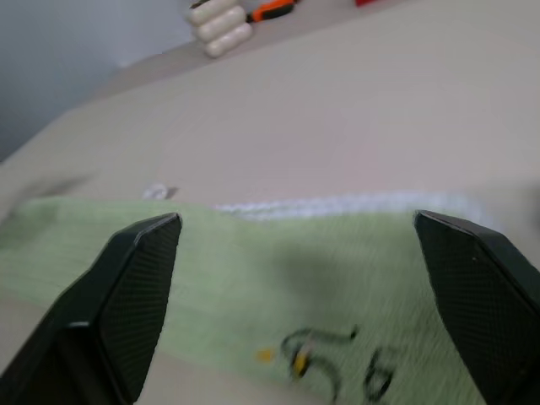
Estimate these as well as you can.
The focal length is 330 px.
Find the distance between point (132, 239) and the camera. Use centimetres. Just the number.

7.3

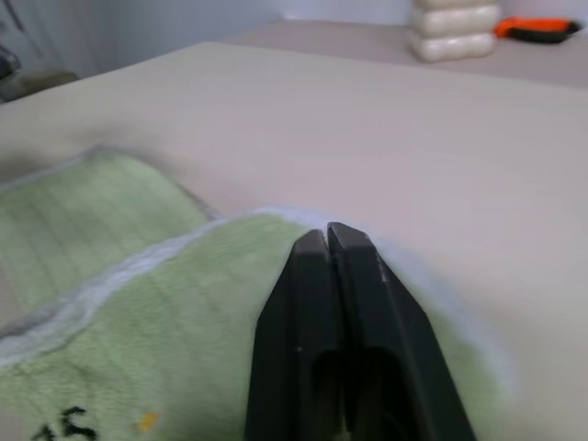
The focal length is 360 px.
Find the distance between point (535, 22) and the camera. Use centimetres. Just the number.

44.4

